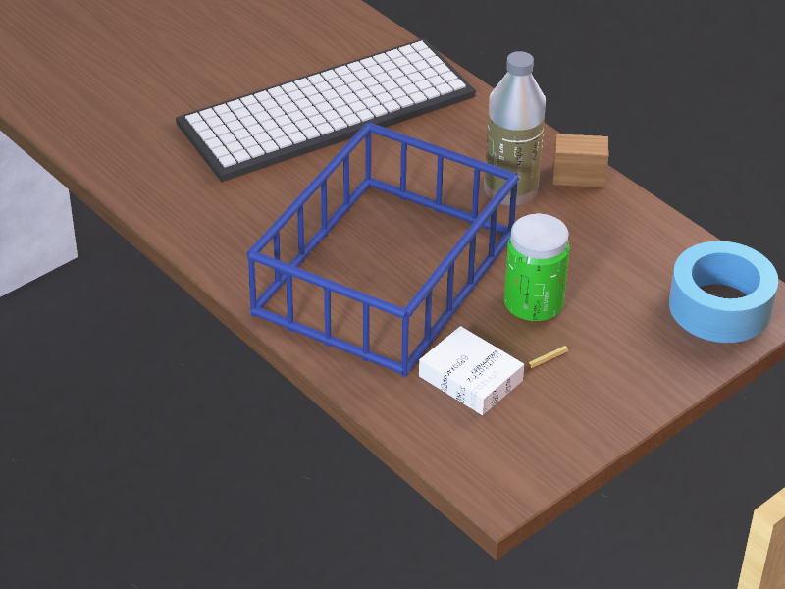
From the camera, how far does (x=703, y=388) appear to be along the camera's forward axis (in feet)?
6.654

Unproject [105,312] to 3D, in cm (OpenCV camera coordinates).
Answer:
(-47.2, 3.0, 310.0)

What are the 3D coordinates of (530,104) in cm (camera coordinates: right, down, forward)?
(15.8, -21.7, 215.7)

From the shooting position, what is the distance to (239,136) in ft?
7.581

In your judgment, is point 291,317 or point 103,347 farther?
point 103,347

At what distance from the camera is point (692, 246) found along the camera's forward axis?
2124 millimetres

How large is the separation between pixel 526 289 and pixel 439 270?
0.108 meters

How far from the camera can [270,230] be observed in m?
2.065

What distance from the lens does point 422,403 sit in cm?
200.6

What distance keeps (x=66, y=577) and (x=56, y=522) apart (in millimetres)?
106

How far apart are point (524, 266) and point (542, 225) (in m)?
0.051

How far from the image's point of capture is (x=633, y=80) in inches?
141.25

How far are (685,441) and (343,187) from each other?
3.046 ft

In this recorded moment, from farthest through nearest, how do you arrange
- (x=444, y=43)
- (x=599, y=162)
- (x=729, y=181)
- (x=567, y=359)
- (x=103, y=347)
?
(x=444, y=43) → (x=729, y=181) → (x=103, y=347) → (x=599, y=162) → (x=567, y=359)

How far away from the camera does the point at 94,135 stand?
2.336 metres

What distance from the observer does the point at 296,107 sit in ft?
7.729

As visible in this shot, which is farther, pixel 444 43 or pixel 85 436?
pixel 444 43

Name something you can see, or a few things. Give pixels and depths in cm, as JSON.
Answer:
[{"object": "block", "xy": [580, 160], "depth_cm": 224.8}, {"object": "bottle", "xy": [515, 130], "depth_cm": 217.1}]
